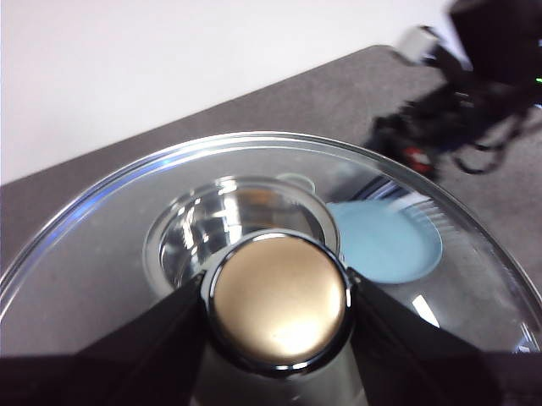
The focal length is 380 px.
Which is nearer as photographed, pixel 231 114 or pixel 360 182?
pixel 360 182

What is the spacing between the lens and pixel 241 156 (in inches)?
8.17

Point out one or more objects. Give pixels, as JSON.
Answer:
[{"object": "glass lid", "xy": [102, 255]}]

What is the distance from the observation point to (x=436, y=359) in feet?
0.24

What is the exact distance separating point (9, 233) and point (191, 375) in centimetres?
71.7

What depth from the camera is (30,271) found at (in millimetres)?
171

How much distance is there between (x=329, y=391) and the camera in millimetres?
127

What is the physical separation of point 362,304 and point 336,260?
0.045 feet

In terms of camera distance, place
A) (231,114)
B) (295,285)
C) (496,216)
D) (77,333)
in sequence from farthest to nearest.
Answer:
(231,114) > (496,216) > (77,333) > (295,285)

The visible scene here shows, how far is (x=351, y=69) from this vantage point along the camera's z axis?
3.560 feet

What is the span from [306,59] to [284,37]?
11.4 cm

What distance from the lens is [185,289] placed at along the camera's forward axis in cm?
11.2

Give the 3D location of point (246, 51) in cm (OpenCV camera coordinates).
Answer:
(-7.6, -37.1, 93.6)

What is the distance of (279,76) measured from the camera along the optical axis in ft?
3.43

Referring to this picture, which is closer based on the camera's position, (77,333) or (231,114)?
(77,333)

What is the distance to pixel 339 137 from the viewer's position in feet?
2.79

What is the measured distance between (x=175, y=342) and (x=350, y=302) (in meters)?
0.05

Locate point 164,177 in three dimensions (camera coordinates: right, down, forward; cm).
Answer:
(-5.8, -1.4, 19.9)
